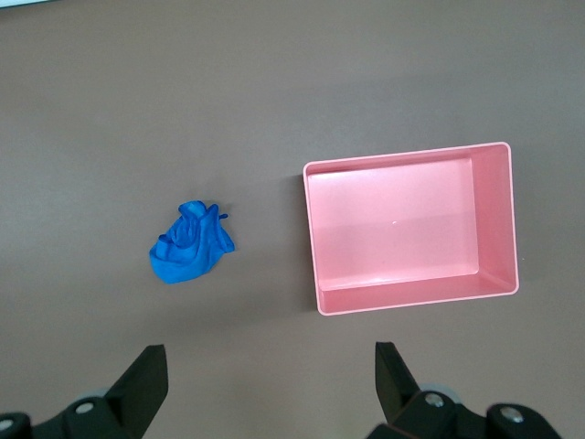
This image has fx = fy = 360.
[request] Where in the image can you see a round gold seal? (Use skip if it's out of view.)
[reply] skip
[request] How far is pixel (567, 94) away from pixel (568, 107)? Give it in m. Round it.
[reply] 0.02 m.
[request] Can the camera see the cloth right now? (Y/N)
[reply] Y.
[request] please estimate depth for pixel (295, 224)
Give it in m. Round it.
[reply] 0.64 m.
